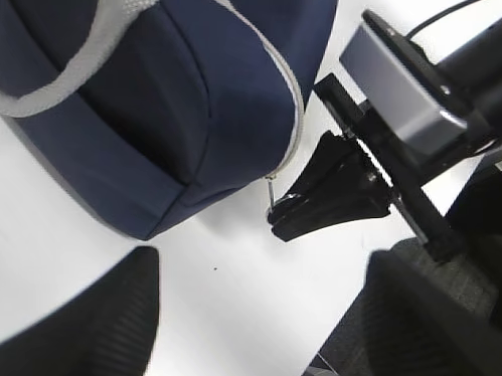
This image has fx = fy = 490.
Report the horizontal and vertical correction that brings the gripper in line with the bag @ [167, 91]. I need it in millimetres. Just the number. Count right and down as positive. -40, -28
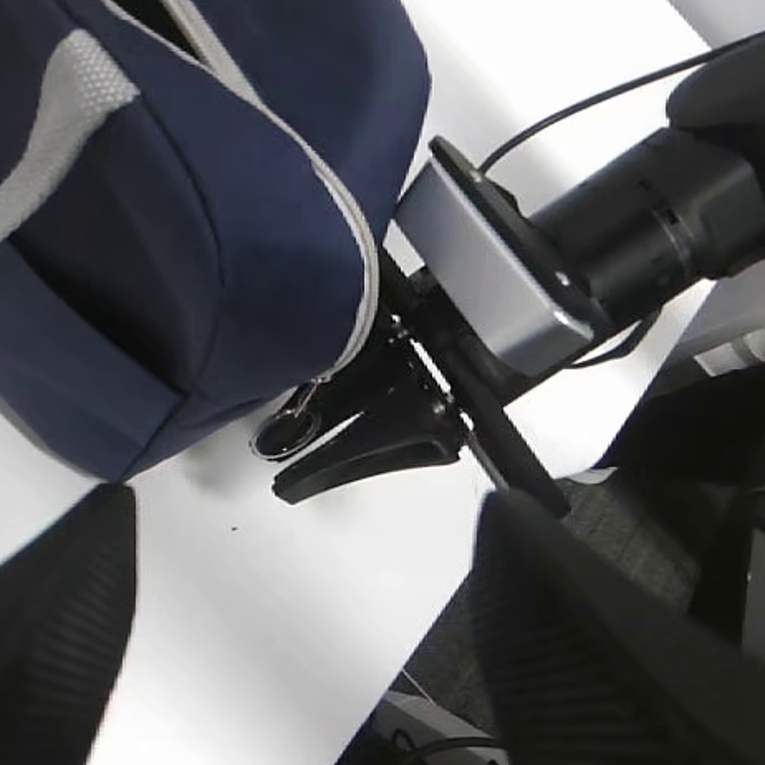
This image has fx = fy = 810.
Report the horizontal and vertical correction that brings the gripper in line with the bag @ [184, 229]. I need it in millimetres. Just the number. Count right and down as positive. -30, -30
